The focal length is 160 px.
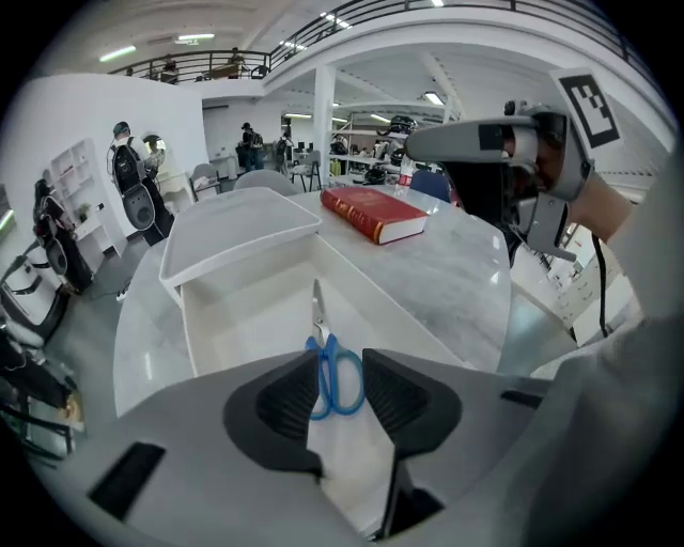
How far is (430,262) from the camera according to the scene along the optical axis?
0.987ft

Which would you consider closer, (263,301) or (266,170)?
(263,301)

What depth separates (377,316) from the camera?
169 mm

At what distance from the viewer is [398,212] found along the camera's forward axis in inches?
14.04

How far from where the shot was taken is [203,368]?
120mm

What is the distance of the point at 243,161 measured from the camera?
3.90m

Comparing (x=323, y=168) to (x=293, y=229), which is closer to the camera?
(x=293, y=229)

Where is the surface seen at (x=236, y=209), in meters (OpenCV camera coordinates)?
(-0.177, -0.108, 0.235)

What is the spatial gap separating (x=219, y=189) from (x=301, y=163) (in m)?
1.51

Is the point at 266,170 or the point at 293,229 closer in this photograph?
the point at 293,229

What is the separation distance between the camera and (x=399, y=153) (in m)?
1.78

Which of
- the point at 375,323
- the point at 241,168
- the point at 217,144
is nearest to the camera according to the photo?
the point at 375,323

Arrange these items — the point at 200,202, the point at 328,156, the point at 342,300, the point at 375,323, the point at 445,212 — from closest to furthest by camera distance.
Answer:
1. the point at 375,323
2. the point at 342,300
3. the point at 200,202
4. the point at 445,212
5. the point at 328,156

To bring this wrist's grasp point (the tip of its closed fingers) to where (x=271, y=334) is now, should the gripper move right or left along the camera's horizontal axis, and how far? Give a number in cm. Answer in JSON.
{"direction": "left", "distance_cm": 8.3}

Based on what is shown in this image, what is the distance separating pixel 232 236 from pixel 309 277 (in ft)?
0.38

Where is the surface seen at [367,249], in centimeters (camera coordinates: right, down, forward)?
(5.0, -4.9, 31.5)

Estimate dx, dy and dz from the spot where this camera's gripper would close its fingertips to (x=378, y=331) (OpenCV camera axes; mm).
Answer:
(34, 12, 65)

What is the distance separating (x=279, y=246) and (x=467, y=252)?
42.7 centimetres

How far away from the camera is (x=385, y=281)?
9.91 inches

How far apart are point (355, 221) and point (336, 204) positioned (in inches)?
3.65

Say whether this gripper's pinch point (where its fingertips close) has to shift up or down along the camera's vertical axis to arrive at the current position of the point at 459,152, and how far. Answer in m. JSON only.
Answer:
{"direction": "up", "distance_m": 0.143}

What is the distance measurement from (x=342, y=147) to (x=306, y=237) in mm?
3215

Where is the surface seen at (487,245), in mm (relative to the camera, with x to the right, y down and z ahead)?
(458, -90, 403)

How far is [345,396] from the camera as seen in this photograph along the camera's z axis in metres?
0.13

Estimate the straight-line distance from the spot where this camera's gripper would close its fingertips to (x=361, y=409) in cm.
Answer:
6.9

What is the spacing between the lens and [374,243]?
0.33 meters

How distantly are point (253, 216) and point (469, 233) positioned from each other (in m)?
0.60
